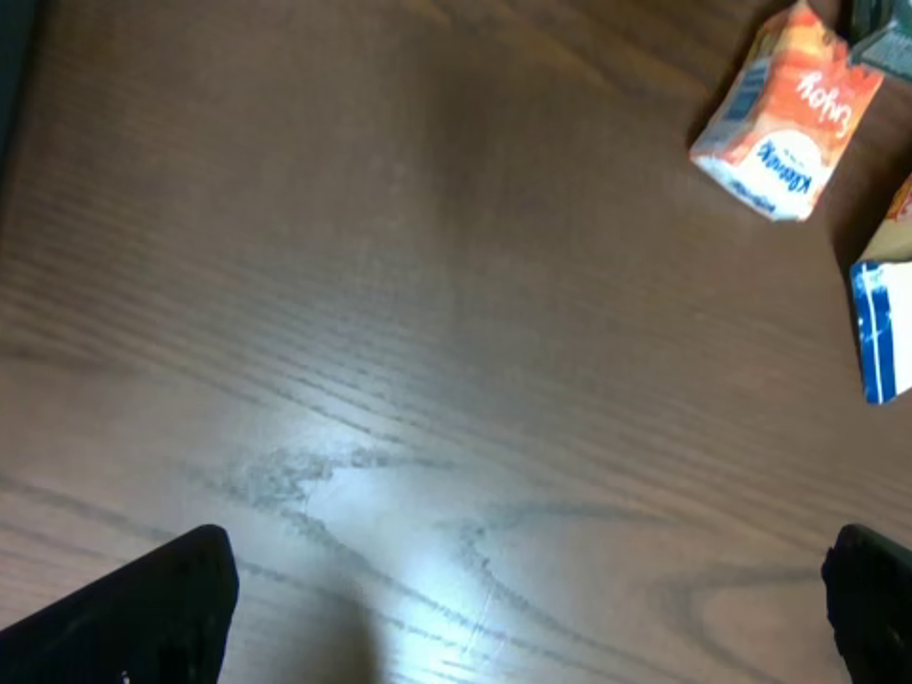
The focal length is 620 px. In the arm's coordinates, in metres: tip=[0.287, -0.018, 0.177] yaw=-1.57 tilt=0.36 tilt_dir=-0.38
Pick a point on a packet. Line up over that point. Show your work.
Packet: pixel (772, 143)
Going straight down, the gripper lands at: (464, 368)
Gap right in the image ≈ 0.120 m
Gap up in the image ≈ 0.097 m
Image right, in the arm's axes = (cos(yaw), sin(yaw)) = (cos(-1.57), sin(-1.57)) = (0.001, -1.000)
Image up, in the arm's axes = (-sin(yaw), cos(yaw)) = (1.000, 0.001)
Move = gap right × image right + gap up × image up = 0.120 × (0.001, -1.000) + 0.097 × (1.000, 0.001) = (0.097, -0.120) m
Target = tip + move = (0.287, -0.018) + (0.097, -0.120) = (0.384, -0.138) m
Distance to move = √(0.097² + (-0.120)²) = 0.154 m
Already lined up (within 0.02 m)? 0.154 ≥ 0.02, so no
